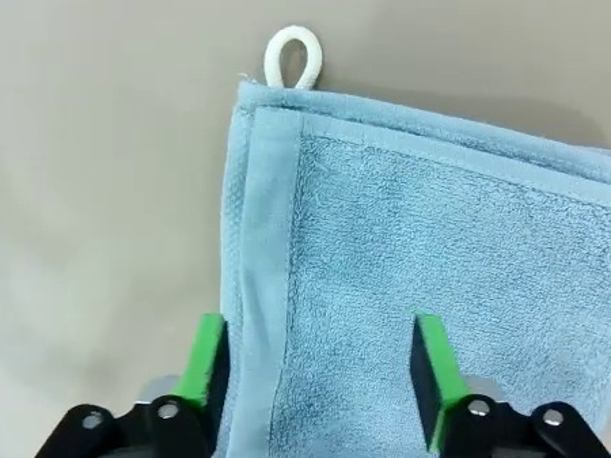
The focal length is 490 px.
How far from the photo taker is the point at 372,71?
179mm

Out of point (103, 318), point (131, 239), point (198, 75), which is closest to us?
point (198, 75)

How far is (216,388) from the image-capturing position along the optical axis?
0.119 m

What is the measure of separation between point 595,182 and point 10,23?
0.895 ft

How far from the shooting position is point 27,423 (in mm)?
309

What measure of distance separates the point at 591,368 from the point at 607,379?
10mm

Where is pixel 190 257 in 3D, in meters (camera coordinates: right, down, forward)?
(-0.053, 0.013, 0.223)

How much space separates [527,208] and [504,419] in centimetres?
8.3

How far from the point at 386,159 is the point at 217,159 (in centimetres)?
7.4

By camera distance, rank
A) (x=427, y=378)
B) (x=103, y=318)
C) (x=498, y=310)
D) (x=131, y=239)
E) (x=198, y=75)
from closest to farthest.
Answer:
(x=427, y=378)
(x=498, y=310)
(x=198, y=75)
(x=131, y=239)
(x=103, y=318)

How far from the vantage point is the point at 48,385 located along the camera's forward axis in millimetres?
284

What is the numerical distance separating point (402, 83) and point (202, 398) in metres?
0.131

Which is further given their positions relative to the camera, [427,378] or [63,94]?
[63,94]

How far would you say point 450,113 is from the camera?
177 mm

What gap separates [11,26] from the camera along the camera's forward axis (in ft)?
0.679

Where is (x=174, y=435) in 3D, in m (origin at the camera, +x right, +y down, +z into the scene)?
(-0.027, 0.043, 0.093)

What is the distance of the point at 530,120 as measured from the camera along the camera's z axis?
0.171 meters

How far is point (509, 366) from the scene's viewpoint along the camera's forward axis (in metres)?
0.166

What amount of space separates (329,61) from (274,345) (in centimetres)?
11.2

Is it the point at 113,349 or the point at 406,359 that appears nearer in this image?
the point at 406,359

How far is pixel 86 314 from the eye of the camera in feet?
0.827

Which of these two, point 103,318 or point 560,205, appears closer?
point 560,205

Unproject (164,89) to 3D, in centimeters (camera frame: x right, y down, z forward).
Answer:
(-6.0, -5.9, 19.9)
